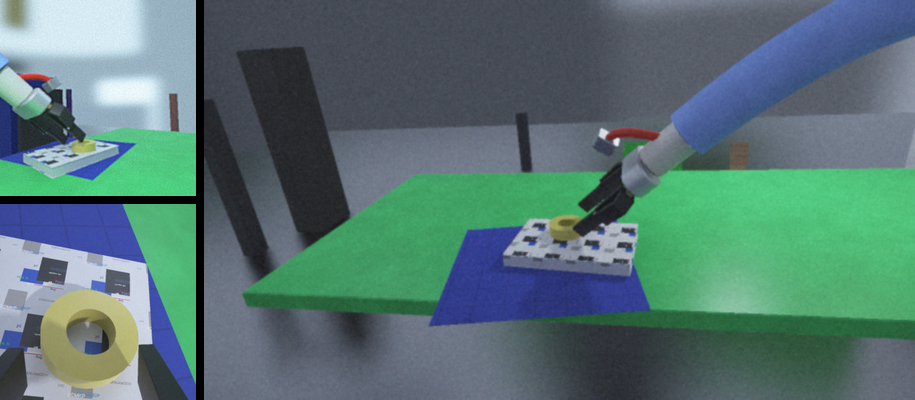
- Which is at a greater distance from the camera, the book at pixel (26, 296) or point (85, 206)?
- point (85, 206)
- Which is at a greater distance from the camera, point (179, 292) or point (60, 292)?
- point (179, 292)
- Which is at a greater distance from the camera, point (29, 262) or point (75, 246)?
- point (75, 246)
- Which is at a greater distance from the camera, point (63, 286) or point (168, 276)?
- point (168, 276)
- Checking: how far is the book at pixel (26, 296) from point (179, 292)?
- 14.9 centimeters
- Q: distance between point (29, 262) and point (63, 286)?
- 3.5 centimeters
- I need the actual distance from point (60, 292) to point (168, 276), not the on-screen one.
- 12.2 centimeters
